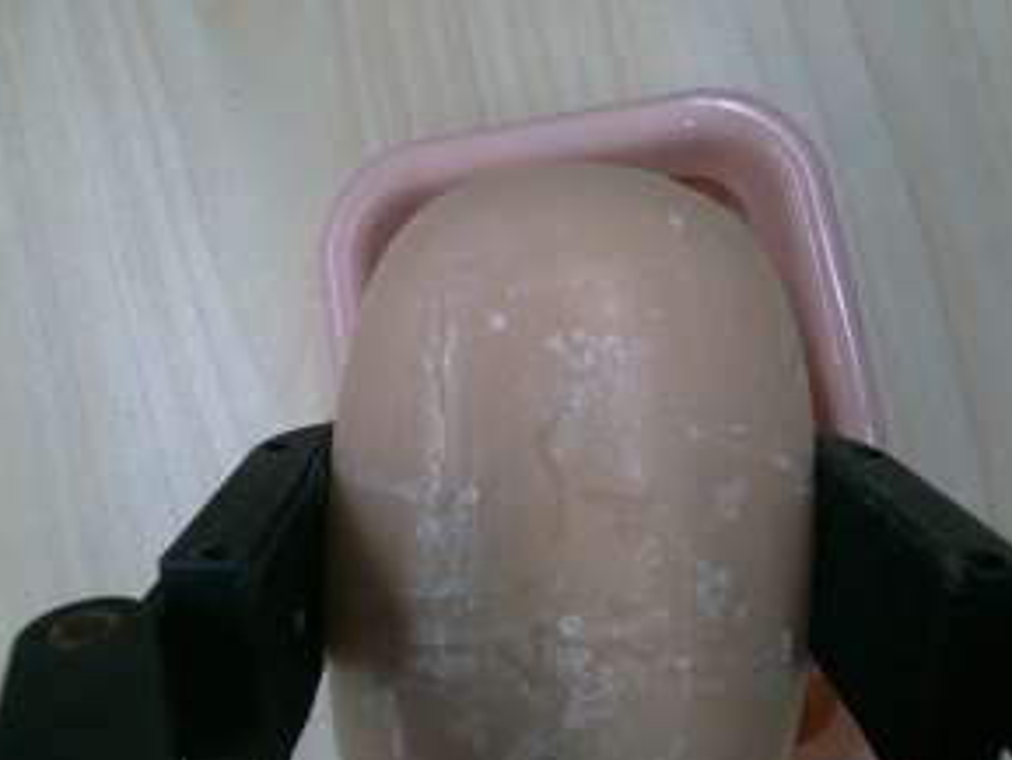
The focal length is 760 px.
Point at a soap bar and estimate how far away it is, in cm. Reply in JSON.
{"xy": [572, 499], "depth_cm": 6.9}
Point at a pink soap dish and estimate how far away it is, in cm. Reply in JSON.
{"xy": [712, 138], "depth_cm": 12.5}
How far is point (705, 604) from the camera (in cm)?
7.0
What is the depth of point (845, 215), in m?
0.154
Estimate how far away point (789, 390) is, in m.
0.079
